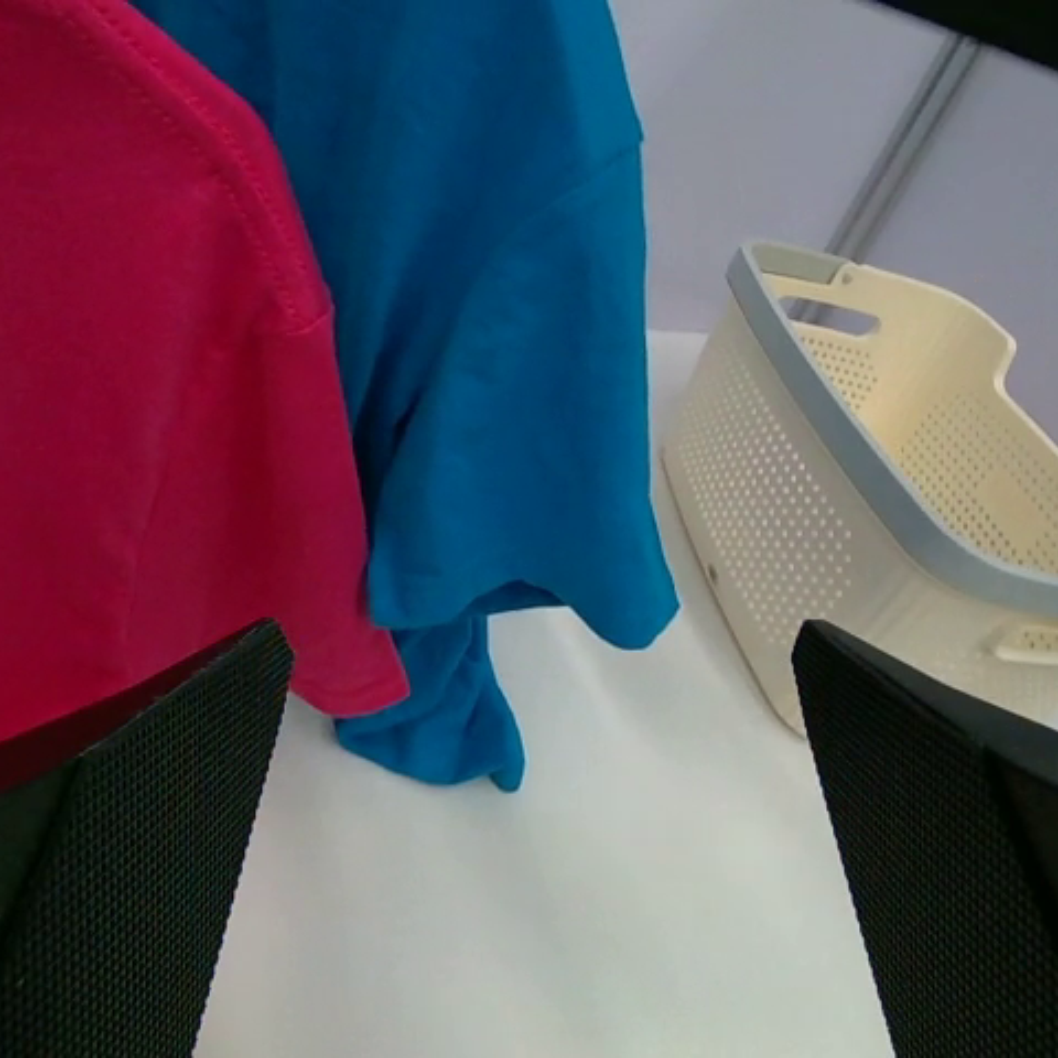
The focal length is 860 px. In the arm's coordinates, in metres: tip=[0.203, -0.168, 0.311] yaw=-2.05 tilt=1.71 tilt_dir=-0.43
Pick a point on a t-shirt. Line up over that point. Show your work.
T-shirt: at (102, 463)
Spot straight below the gripper: below the picture
Gap right in the picture ≈ -0.116 m
Gap up in the picture ≈ 0.111 m
Picture right, in the arm's axes = (cos(yaw), sin(yaw)) = (cos(-2.05), sin(-2.05)) = (-0.461, -0.887)
Picture up, in the arm's axes = (-sin(yaw), cos(yaw)) = (0.887, -0.461)
Move = gap right * picture right + gap up * picture up = -0.116 * (-0.461, -0.887) + 0.111 * (0.887, -0.461) = (0.152, 0.052) m
New position = tip + move = (0.203, -0.168) + (0.152, 0.052) = (0.355, -0.116) m
Distance to move = sqrt(0.152^2 + 0.052^2) = 0.161 m
Lined up before the move (within 0.02 m)? 0.161 >= 0.02, so no
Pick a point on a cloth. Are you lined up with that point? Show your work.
Cloth: at (459, 137)
Spot straight below the gripper: below the picture
Gap right in the picture ≈ -0.037 m
Gap up in the picture ≈ 0.164 m
Picture right, in the arm's axes = (cos(yaw), sin(yaw)) = (cos(-2.05), sin(-2.05)) = (-0.461, -0.887)
Picture up, in the arm's axes = (-sin(yaw), cos(yaw)) = (0.887, -0.461)
Move = gap right * picture right + gap up * picture up = -0.037 * (-0.461, -0.887) + 0.164 * (0.887, -0.461) = (0.163, -0.043) m
New position = tip + move = (0.203, -0.168) + (0.163, -0.043) = (0.366, -0.211) m
Distance to move = sqrt(0.163^2 + (-0.043)^2) = 0.169 m
Lined up (within 0.02 m)? 0.169 >= 0.02, so no
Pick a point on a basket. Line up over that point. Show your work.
Basket: at (862, 479)
Spot straight below the gripper: below the picture
Gap right in the picture ≈ 0.228 m
Gap up in the picture ≈ 0.295 m
Picture right, in the arm's axes = (cos(yaw), sin(yaw)) = (cos(-2.05), sin(-2.05)) = (-0.461, -0.887)
Picture up, in the arm's axes = (-sin(yaw), cos(yaw)) = (0.887, -0.461)
Move = gap right * picture right + gap up * picture up = 0.228 * (-0.461, -0.887) + 0.295 * (0.887, -0.461) = (0.157, -0.338) m
New position = tip + move = (0.203, -0.168) + (0.157, -0.338) = (0.360, -0.506) m
Distance to move = sqrt(0.157^2 + (-0.338)^2) = 0.373 m
Lined up before the move (within 0.02 m)? 0.373 >= 0.02, so no
